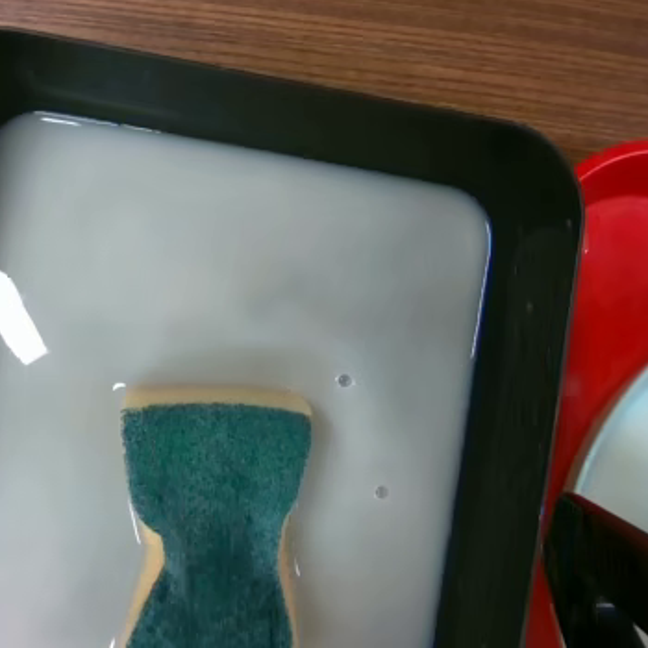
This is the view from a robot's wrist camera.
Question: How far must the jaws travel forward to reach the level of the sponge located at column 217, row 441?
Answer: 6.6cm ahead.

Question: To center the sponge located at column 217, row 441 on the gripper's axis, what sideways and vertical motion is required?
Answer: Move 0.7cm to the left and 3.4cm down.

